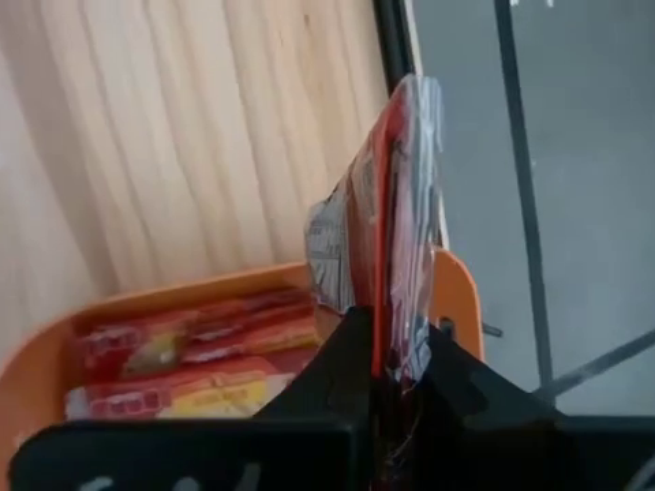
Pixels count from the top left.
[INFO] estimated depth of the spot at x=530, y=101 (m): 1.631
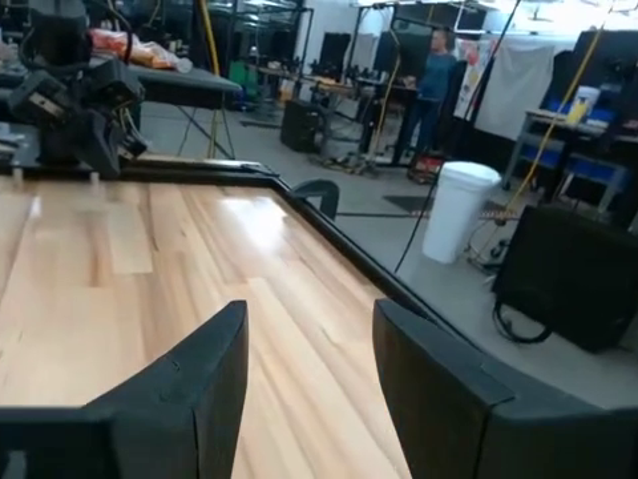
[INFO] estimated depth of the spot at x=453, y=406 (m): 0.071
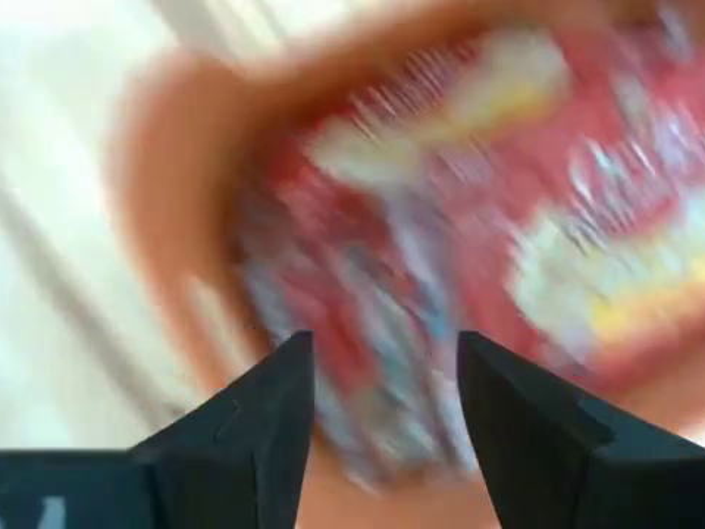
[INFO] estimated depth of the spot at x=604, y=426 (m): 0.064
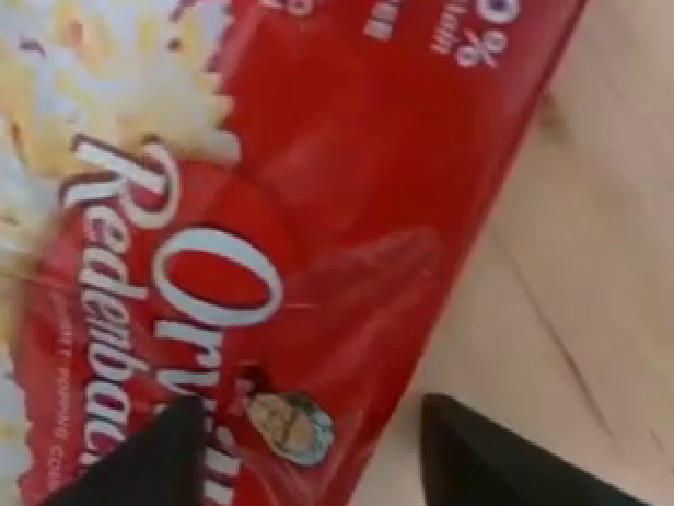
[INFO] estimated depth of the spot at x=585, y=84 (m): 0.102
